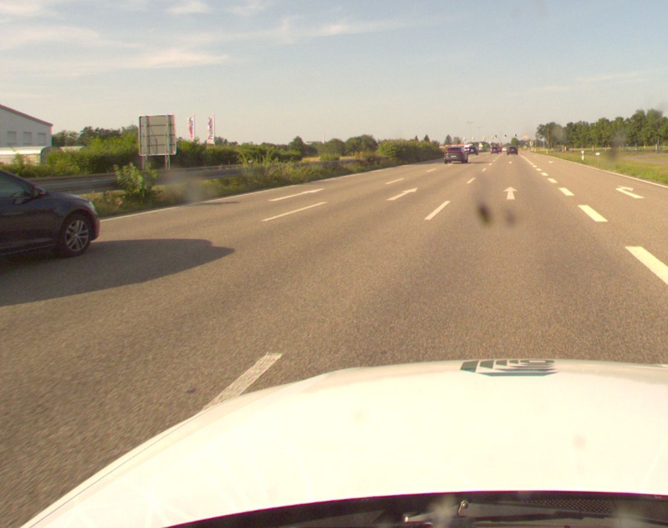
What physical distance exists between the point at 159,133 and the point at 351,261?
115 feet

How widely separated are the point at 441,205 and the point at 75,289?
922cm

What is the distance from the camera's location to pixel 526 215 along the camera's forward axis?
12.0 m

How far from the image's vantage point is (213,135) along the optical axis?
80308mm

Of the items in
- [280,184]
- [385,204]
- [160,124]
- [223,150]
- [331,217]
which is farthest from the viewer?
[223,150]

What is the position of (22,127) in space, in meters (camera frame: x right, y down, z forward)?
(-32.47, -15.46, 72.84)

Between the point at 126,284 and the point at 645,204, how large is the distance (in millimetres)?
11326

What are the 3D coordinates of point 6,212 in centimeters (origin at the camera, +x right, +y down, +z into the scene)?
(-387, -75, 859)

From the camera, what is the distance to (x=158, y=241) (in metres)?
11.0

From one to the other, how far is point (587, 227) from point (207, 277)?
6.47 m

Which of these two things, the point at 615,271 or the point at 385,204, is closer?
the point at 615,271

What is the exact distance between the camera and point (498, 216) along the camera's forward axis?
479 inches

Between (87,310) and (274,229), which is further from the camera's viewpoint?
(274,229)

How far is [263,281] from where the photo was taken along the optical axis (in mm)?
7246

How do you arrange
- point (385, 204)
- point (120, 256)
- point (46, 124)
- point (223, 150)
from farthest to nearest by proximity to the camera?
point (46, 124) → point (223, 150) → point (385, 204) → point (120, 256)

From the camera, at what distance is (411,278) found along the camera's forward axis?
6910 mm

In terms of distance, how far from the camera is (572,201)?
14.2 metres

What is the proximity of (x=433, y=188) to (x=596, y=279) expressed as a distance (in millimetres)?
15218

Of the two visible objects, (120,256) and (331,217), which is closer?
(120,256)

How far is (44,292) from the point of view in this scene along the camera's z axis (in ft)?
24.8

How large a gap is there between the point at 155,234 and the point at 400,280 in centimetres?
649

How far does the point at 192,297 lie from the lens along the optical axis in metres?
6.80

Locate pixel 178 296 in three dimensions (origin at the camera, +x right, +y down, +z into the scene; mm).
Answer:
(-1517, 272, 6933)
